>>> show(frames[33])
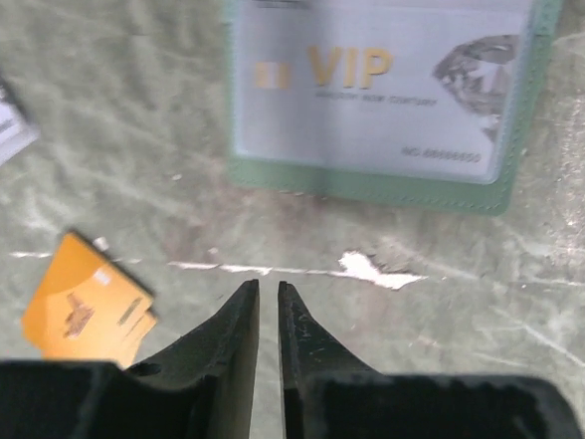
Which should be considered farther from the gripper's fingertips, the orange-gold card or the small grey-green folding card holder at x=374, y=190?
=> orange-gold card
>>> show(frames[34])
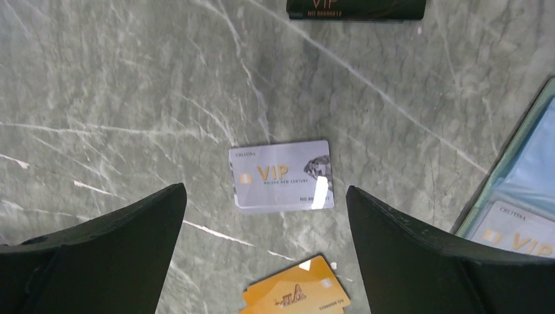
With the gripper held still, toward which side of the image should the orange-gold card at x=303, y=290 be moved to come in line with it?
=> left
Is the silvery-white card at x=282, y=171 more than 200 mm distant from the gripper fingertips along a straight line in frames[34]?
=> nope
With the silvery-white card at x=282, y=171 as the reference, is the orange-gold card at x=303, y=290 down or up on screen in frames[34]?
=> down
